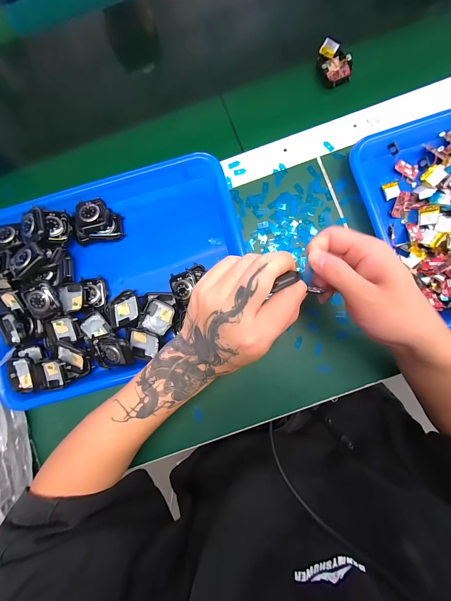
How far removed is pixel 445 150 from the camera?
0.293 metres

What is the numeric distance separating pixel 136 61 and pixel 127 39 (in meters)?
0.050

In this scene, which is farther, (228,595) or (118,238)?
(118,238)

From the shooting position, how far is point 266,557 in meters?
0.214

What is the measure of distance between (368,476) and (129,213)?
442 mm

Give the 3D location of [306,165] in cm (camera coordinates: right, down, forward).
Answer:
(11.0, -18.0, 31.3)

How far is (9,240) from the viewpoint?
300mm

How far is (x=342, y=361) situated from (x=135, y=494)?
11.69 inches

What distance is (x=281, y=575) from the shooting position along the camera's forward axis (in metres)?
0.202

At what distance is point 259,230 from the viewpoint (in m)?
0.311

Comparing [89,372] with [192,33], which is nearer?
[89,372]

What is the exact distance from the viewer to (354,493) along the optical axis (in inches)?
10.00

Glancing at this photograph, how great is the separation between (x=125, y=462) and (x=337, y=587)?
212 mm

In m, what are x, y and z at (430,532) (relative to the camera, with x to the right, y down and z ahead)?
(0.178, 0.200, 0.195)

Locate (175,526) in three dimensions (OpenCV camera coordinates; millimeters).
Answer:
(-59, 267, 272)

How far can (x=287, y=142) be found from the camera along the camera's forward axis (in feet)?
1.039

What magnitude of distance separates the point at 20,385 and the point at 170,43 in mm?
2652

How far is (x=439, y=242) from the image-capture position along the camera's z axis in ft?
0.887

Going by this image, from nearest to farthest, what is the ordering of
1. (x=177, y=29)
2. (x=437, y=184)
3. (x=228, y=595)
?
(x=228, y=595), (x=437, y=184), (x=177, y=29)

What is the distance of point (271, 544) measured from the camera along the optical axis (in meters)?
0.223

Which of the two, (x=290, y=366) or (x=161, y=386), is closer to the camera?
(x=161, y=386)

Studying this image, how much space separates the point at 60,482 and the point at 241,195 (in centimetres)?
37.1

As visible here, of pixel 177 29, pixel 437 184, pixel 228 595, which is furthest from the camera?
pixel 177 29
